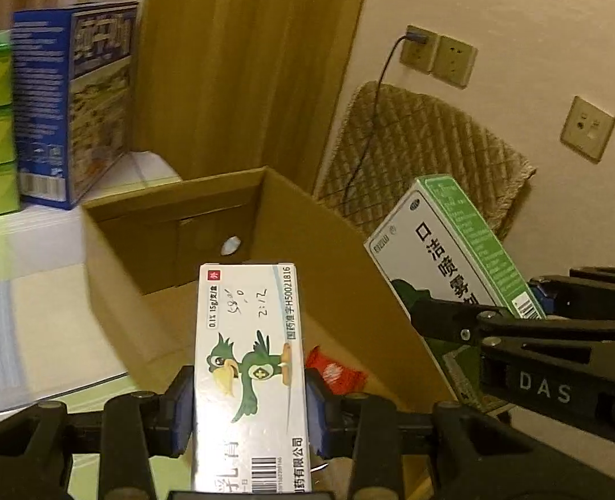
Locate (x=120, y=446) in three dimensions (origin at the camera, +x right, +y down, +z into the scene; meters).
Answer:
(-0.036, 0.039, 0.071)

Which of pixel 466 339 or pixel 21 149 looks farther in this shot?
pixel 21 149

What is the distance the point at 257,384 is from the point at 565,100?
74.2 centimetres

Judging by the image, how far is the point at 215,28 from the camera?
2.236ft

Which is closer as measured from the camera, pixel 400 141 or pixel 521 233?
pixel 521 233

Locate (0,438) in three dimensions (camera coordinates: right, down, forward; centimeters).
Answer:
(-6.4, 4.0, 6.6)

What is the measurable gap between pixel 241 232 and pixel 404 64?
23.19 inches

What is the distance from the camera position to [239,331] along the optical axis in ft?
0.484

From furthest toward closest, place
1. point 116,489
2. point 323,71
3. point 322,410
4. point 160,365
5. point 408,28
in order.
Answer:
point 323,71 > point 408,28 > point 160,365 > point 322,410 > point 116,489

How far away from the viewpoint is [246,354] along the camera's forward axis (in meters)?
0.143

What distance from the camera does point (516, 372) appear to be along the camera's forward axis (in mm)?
128

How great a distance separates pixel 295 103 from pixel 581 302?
83.8 cm

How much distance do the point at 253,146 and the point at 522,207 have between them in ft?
1.864

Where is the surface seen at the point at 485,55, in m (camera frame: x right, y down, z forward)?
(0.349, -0.370, 0.707)

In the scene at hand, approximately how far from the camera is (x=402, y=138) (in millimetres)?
827

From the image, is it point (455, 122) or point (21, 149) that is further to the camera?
point (455, 122)

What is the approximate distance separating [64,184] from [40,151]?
5.8cm

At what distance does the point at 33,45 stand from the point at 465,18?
743mm

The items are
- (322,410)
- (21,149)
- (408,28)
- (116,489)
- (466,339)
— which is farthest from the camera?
(408,28)

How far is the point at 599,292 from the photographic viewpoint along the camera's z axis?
0.163 metres

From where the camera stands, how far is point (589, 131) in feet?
1.958

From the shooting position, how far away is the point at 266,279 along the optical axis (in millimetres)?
163

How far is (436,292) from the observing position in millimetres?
201
